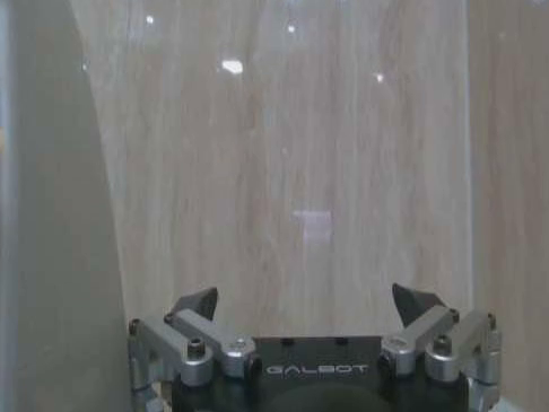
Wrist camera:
In camera coordinates, the surface at (241, 15) has a depth of 53cm.
In camera coordinates, the surface at (436, 145) has a depth of 48cm.
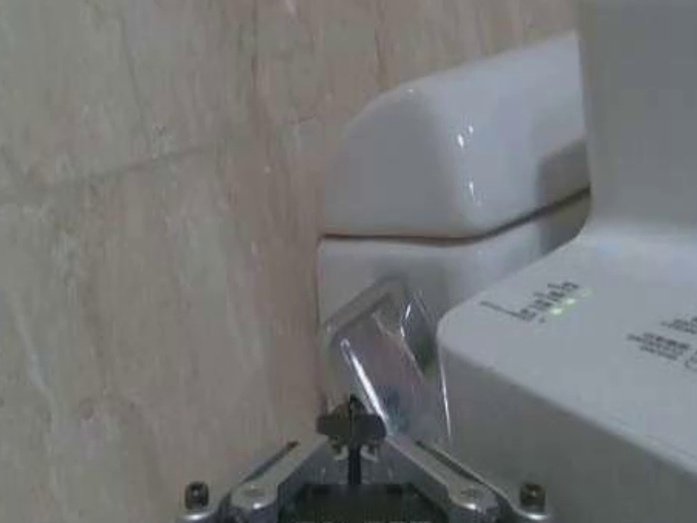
In camera coordinates, the surface at (242, 93) has a depth of 33cm.
In camera coordinates, the surface at (267, 218) has a depth of 33cm.
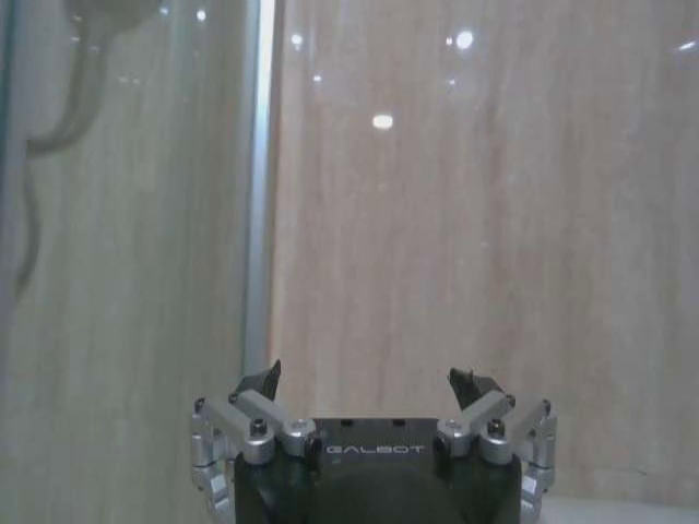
In camera coordinates, the surface at (82, 197) has a depth of 61cm.
In camera coordinates, the surface at (186, 340) has a depth of 56cm.
